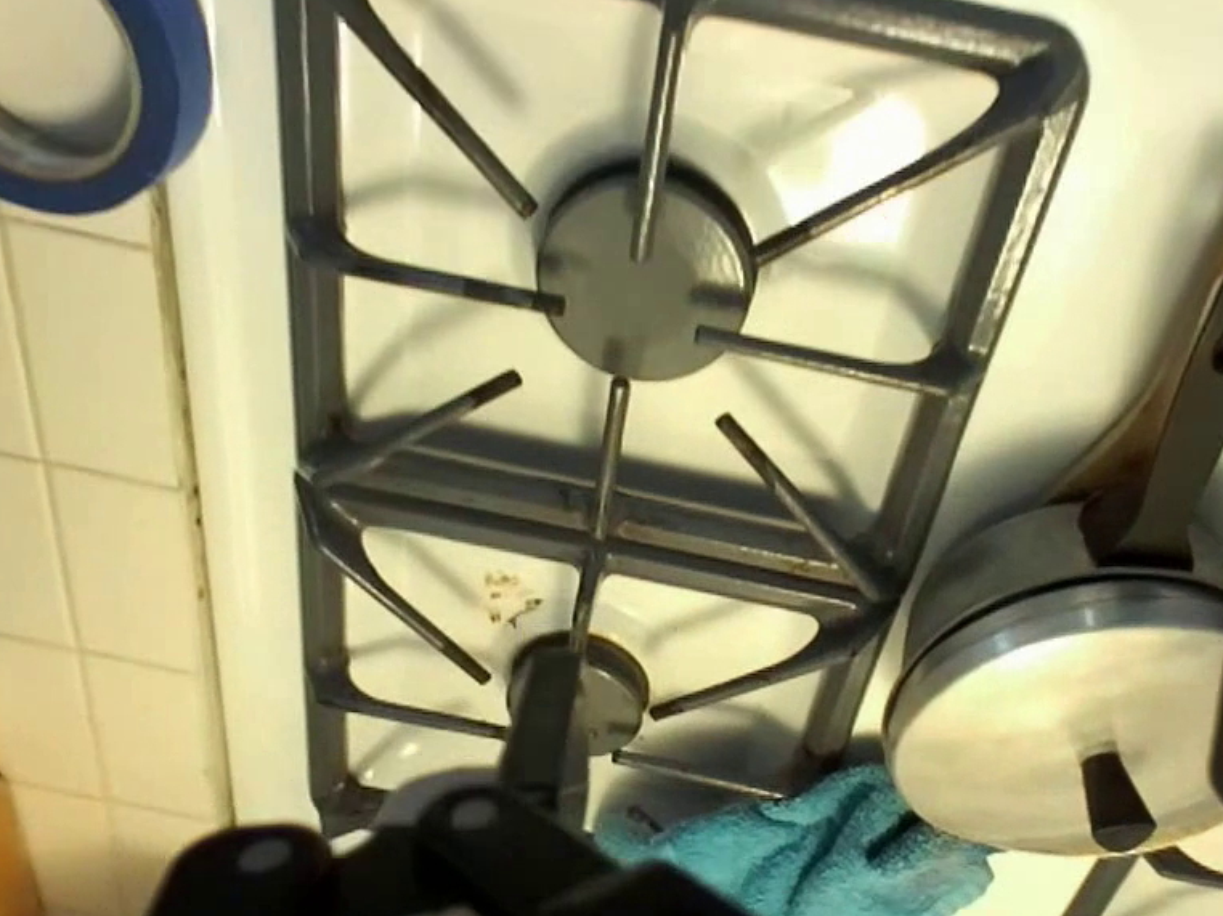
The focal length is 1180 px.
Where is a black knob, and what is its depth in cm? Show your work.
Pixel: (1117, 812)
Endpoints: (1087, 759), (1134, 849)
Size in the image = √((1134 - 1087)² + (849 - 759)²) = 102 px
True size ≈ 3.4 cm
Depth = focal length × true size / size in the image = 1180 × 3.4 / 102 = 39.3 cm
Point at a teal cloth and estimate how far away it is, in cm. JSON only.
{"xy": [825, 860], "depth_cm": 53.8}
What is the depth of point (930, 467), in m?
0.464
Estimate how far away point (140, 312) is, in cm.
45.5
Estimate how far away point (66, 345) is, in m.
0.467
